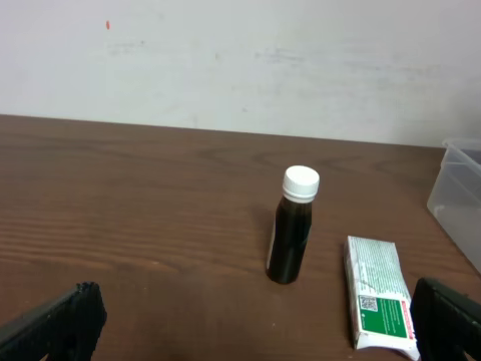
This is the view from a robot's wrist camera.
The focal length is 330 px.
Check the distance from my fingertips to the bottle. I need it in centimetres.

18.9 centimetres

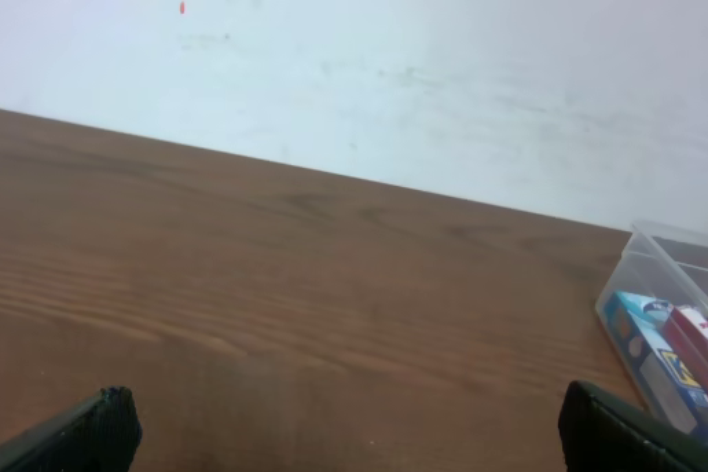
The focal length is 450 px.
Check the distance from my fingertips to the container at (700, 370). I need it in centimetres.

35.6 centimetres

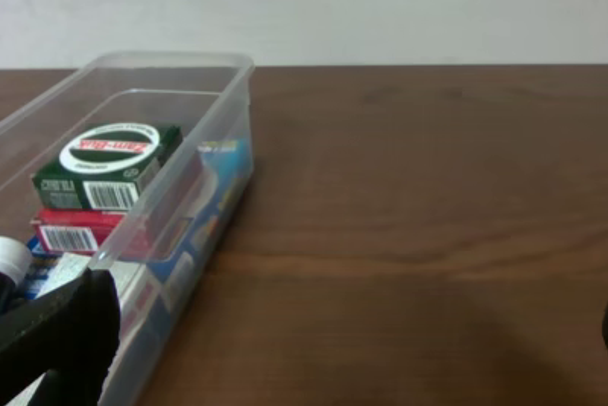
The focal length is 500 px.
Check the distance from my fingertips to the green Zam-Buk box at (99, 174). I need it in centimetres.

22.6 centimetres

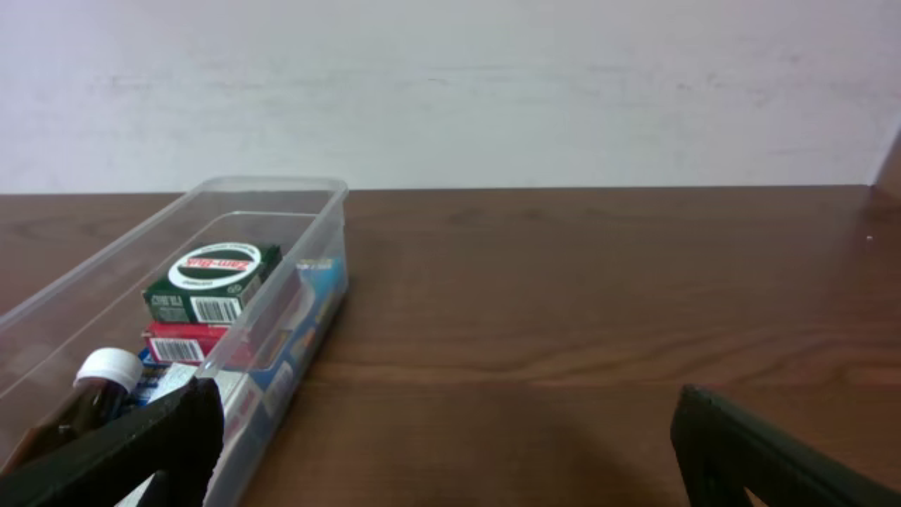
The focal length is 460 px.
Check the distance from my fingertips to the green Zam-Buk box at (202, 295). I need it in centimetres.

22.7 centimetres

